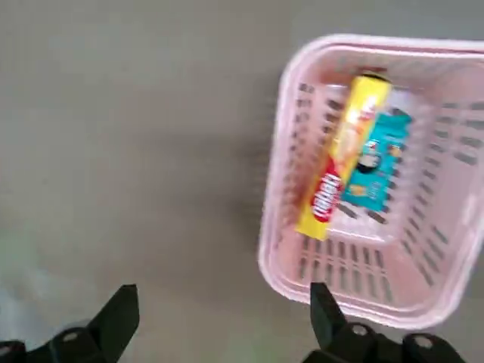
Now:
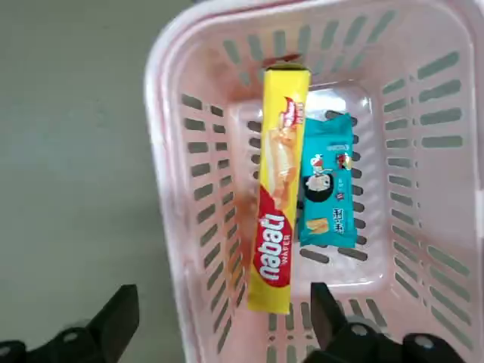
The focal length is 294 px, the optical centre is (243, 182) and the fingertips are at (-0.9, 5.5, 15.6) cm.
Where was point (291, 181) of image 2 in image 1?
[352, 157]
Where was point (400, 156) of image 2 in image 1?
[435, 158]
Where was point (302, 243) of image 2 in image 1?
[340, 198]
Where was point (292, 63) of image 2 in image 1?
[380, 74]
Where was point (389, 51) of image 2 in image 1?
[454, 83]
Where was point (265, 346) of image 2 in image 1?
[299, 256]
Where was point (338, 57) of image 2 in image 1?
[415, 76]
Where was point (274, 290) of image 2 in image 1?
[317, 222]
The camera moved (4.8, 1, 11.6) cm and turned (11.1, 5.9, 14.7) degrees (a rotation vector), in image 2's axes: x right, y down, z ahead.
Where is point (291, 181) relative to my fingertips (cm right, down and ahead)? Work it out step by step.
In image 1: (352, 157)
Lens distortion: small
Without the rotation = (352, 157) rotated by (-11.1, -5.9, -14.7) degrees = (316, 191)
Shift in x = 316 − 291 = 25 px
Pixels from centre = 316 − 243 = 73 px
Depth = (focal length × move right − pixels from centre × move ahead) ÷ shift = (294 × 4.8 − 73 × 11.6) ÷ 25 = (1411.2 − 846.8) ÷ 25 = 564.4 ÷ 25 = 22.6 cm
Right of the camera = (x − centre x) × depth ÷ focal length = (291 − 243) × 22.6 ÷ 294 = 3.7 cm
Down from the camera = (y − centre y) × depth ÷ focal length = (181 − 182) × 22.6 ÷ 294 = -0.1 cm
Offset = (right, down, depth) − fingertips = (3.7, -0.1, 22.6) − (-0.9, 5.5, 15.6) = (4.6, -5.6, 7.0) cm
Between the fingers? no
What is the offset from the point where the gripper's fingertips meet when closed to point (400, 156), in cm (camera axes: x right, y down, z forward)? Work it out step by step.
In image 1: (435, 158)
Lens distortion: small, but the point shifts too little to triangulate reliably
Depth ≈ 25.6 cm
Right of the camera = (x − centre x) × depth ÷ focal length = (400 − 243) × 25.6 ÷ 294 = 13.7 cm
Down from the camera = (y − centre y) × depth ÷ focal length = (156 − 182) × 25.6 ÷ 294 = -2.3 cm
Offset = (right, down, depth) − fingertips = (13.7, -2.3, 25.6) − (-0.9, 5.5, 15.6) = (14.6, -7.8, 10.0) cm
Between the fingers? no
